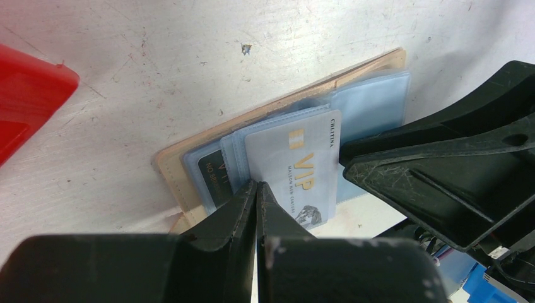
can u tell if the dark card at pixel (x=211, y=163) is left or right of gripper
left
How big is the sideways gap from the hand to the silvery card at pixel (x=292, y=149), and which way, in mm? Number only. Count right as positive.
19
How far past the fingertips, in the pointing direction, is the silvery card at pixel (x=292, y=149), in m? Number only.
0.016
